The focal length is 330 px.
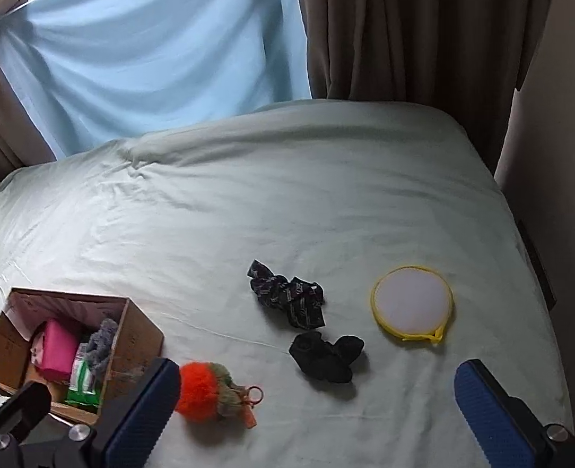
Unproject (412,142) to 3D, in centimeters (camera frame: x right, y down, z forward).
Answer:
(24.1, -18.4, 58.7)

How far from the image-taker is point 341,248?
0.46 m

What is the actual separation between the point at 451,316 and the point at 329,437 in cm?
20.9

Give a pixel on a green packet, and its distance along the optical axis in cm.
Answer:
[84,380], 34.5 cm

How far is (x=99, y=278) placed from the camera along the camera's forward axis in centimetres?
50.4

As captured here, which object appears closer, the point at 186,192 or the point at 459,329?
the point at 459,329

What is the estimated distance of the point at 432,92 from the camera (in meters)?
0.72

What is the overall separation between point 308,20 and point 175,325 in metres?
0.67

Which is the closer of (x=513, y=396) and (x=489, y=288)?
(x=513, y=396)

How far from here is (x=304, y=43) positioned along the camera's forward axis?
79.8 cm

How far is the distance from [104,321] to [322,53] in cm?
67.6

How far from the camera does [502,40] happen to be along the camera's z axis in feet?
1.79

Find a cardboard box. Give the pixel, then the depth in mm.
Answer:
(140, 332), 361 mm

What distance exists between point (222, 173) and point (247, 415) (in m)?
0.45

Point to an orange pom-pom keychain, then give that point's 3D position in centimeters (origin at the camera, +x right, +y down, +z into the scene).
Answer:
(203, 390), at (-9.2, 16.3, 30.7)

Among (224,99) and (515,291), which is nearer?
(515,291)

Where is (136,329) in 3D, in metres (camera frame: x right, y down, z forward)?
(-0.188, 0.111, 0.354)

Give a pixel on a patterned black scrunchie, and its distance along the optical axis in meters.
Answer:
[288, 295], 0.382 meters

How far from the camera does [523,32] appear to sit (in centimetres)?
48.5

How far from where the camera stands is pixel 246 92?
37.37 inches

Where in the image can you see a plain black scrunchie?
[327,358]

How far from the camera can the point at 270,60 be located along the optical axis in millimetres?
874
